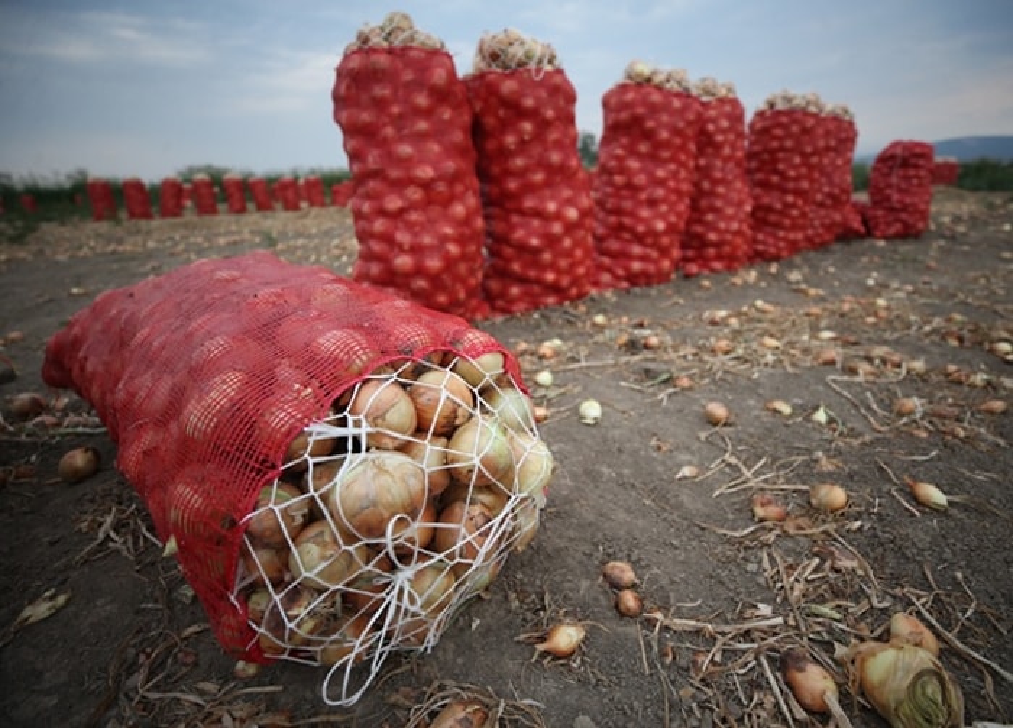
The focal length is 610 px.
Any idea how wide the red mesh sack at (311, 452) is, in centimeters?
47.0 centimeters.

The yellow onion at (378, 492) — how long is it, in centimeters?
8.7 centimeters.

Find the real distance, not the image one, between the yellow onion at (378, 492) and the red mesh sack at (311, 452). (Unit: centimeters)
7.4 centimeters.

